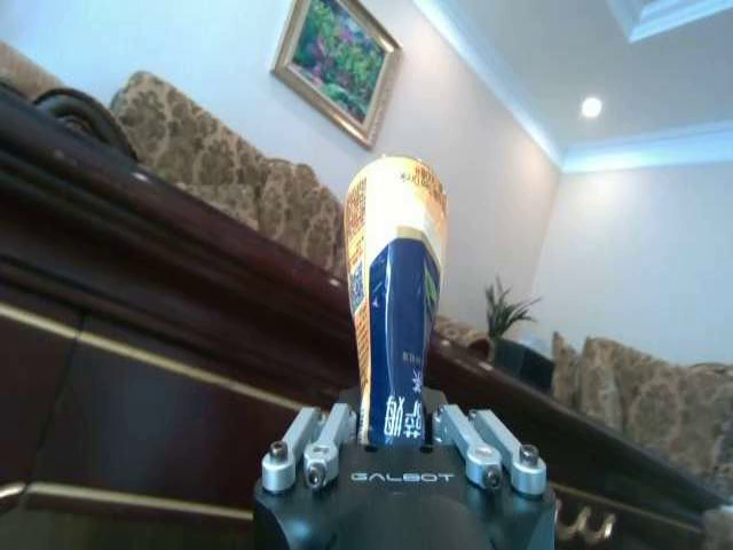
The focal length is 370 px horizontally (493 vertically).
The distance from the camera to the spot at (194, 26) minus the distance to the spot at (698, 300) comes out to -57 cm.
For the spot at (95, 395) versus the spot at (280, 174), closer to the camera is the spot at (95, 395).
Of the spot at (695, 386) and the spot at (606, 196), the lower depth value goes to the spot at (695, 386).
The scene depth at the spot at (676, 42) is 250 cm.
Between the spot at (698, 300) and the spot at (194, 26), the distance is 352 cm.
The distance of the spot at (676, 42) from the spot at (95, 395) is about 340 cm.
